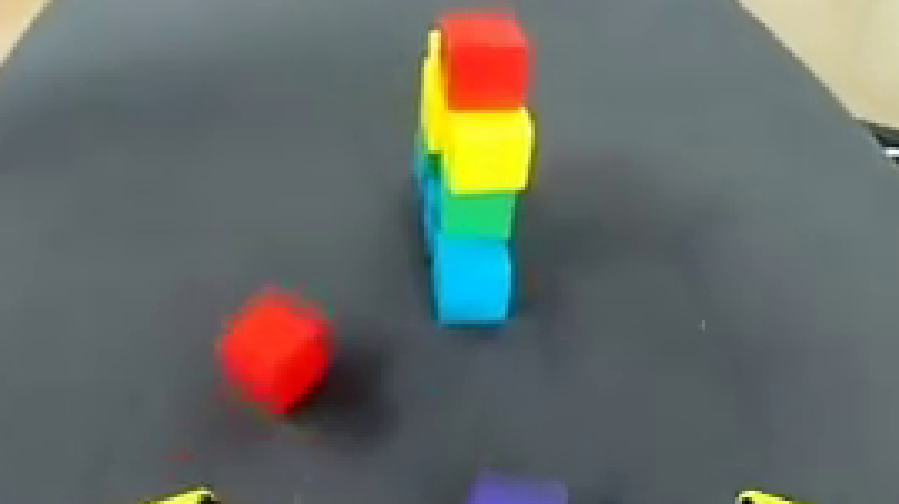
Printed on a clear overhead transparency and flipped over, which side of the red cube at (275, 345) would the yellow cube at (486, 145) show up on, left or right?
Left.
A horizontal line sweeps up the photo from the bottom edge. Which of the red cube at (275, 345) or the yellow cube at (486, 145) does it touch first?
The red cube.
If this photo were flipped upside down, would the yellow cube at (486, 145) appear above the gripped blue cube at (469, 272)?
No.
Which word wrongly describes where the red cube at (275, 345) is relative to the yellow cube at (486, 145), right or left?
Right.
